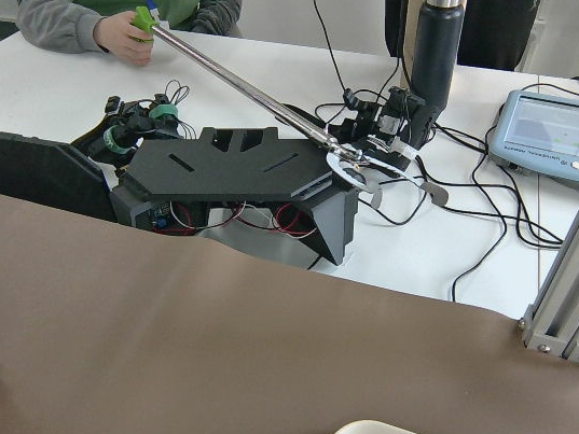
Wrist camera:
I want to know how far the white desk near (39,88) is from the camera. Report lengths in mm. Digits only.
1021
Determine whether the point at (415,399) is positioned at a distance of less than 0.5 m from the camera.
yes
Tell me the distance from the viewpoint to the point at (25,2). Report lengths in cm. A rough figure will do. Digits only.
117
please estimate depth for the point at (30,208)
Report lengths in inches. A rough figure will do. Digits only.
23
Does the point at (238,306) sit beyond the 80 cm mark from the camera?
no
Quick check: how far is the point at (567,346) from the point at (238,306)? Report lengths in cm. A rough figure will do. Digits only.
29
